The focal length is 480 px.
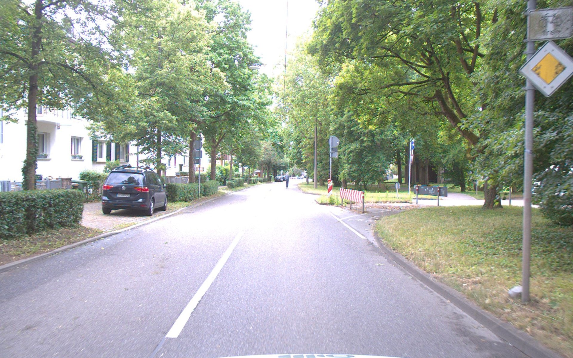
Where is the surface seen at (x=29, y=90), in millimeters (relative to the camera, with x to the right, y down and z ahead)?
(-6728, -2101, 12406)

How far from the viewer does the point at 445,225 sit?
1242cm

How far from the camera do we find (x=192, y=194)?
26.3 meters

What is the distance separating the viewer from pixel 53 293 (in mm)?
6302

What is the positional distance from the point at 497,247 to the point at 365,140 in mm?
32322

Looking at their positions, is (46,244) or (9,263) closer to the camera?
(9,263)

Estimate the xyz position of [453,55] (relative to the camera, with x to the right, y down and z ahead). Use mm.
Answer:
(4299, -3046, 12794)

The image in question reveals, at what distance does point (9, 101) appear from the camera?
12.9 m

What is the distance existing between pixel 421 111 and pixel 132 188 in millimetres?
12038

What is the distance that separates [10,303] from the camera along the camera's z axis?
567cm

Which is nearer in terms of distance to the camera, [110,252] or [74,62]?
[110,252]

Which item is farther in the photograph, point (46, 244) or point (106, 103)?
point (106, 103)

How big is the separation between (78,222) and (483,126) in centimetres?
988

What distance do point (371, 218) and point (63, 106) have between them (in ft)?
37.2

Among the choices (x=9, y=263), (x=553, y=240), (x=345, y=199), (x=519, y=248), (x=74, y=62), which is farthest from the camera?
(x=345, y=199)

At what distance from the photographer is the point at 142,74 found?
72.2 ft

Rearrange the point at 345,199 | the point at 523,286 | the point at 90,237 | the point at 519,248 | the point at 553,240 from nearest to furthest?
the point at 523,286 → the point at 519,248 → the point at 553,240 → the point at 90,237 → the point at 345,199

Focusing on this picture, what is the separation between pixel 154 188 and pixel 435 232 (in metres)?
10.8

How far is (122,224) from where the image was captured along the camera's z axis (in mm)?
14754

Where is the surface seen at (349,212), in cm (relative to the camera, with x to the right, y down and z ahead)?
(252, 152, 2085)

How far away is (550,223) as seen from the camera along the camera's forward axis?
1245 cm

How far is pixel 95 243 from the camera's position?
35.5ft

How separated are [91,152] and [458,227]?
80.8 feet
